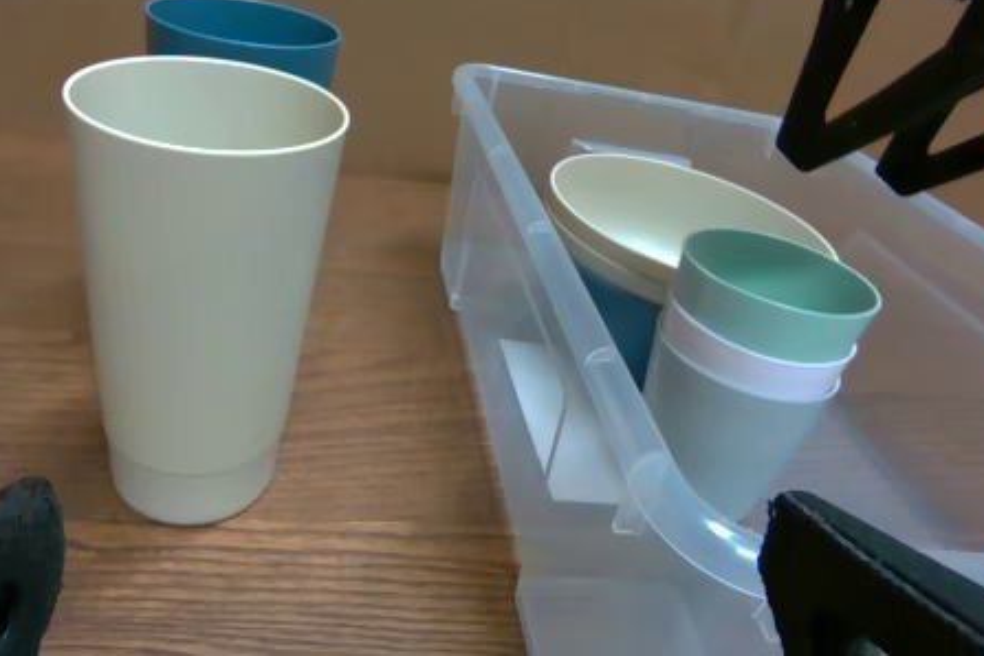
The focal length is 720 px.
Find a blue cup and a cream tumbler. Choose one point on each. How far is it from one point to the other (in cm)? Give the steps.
Blue cup: at (256, 20), depth: about 35.3 cm
Cream tumbler: at (183, 335), depth: about 23.0 cm
Gap in the image plane: about 14.3 cm
Depth gap = 35.3 - 23.0 = 12.3 cm
Straight-line distance = sqrt(gap in the image plane^2 + depth gap^2) = sqrt(14.3^2 + 12.3^2) = 18.9 cm
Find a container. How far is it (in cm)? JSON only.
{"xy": [960, 447], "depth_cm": 36.4}
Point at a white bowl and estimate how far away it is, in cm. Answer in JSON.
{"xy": [632, 203], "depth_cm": 46.8}
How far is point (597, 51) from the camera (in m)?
0.59
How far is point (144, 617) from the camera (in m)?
0.25
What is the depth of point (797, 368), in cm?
27.0
